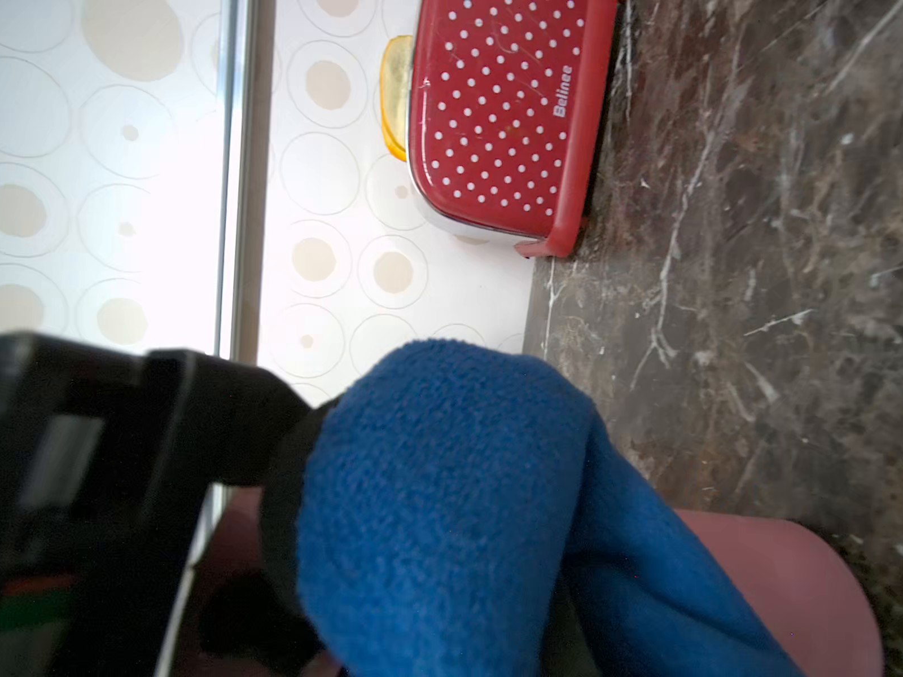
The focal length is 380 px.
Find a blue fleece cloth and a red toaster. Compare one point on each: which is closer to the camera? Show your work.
Blue fleece cloth: pixel (470, 473), depth ≈ 5.9 cm
Red toaster: pixel (512, 60), depth ≈ 35.6 cm
Depths: 5.9 < 35.6
Answer: blue fleece cloth
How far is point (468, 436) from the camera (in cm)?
6.1
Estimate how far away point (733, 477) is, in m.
0.201
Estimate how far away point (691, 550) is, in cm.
8.1
